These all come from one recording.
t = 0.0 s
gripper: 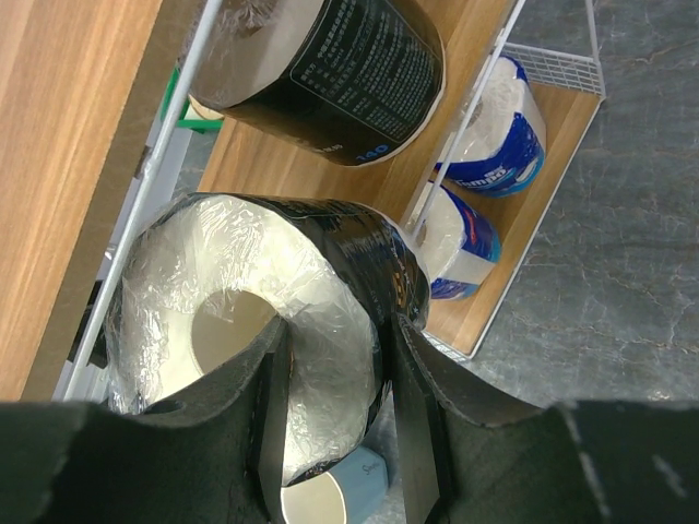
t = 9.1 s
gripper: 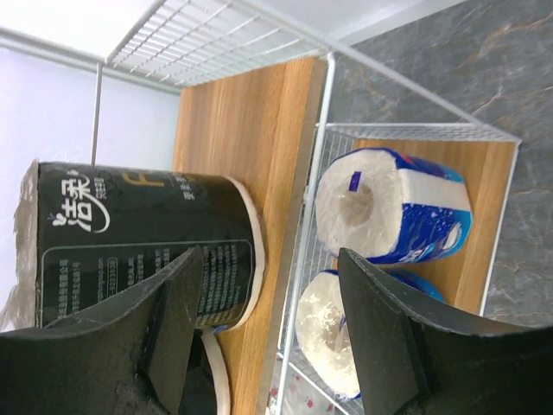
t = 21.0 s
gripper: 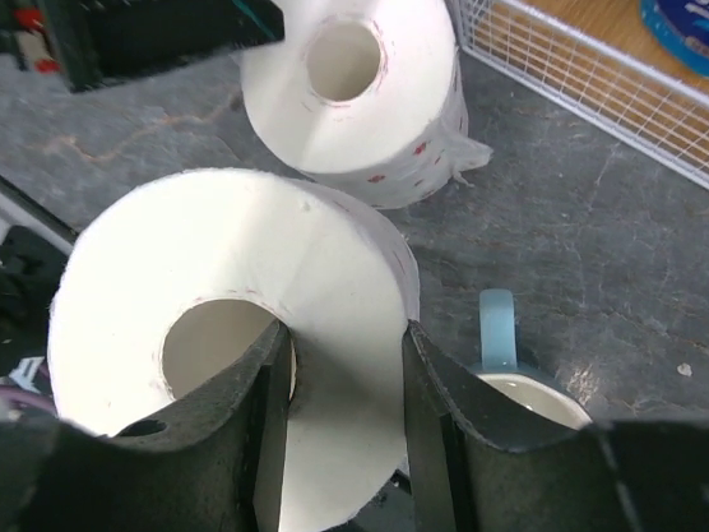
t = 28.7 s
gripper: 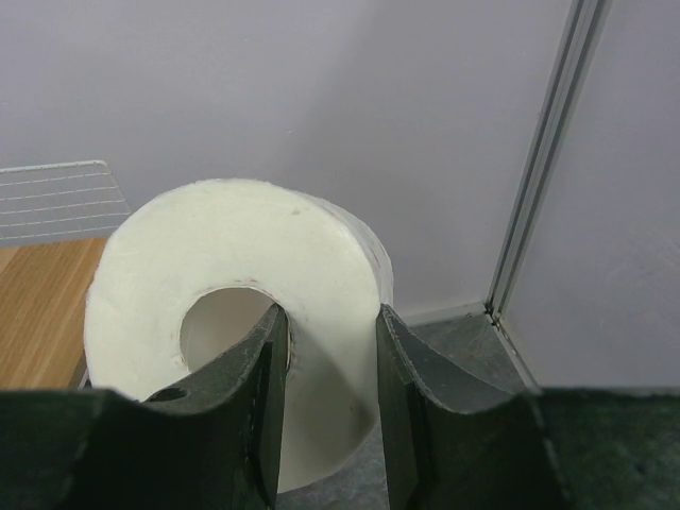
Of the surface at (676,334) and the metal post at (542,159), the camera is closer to the surface at (676,334).
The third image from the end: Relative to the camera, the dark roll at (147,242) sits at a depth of 150 millimeters.
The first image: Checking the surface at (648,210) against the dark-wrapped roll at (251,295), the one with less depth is the dark-wrapped roll at (251,295).
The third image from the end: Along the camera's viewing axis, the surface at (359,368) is 115 millimeters out.
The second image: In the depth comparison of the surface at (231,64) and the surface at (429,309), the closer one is the surface at (429,309).
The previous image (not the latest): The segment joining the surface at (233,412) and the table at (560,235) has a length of 279 millimeters.
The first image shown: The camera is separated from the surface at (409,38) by 198 millimeters.
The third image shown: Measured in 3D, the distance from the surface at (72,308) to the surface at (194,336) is 35 millimeters.
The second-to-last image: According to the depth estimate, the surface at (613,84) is 268 millimeters from the camera.
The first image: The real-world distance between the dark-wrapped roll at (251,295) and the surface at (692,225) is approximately 411 millimeters.
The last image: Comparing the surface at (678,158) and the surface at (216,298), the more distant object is the surface at (678,158).
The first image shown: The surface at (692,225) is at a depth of 370 millimeters.
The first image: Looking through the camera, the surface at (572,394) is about 406 millimeters away.
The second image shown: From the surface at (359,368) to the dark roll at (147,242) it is 101 millimeters.
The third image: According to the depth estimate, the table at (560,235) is 313 millimeters from the camera.
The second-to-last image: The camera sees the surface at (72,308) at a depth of 140 millimeters.
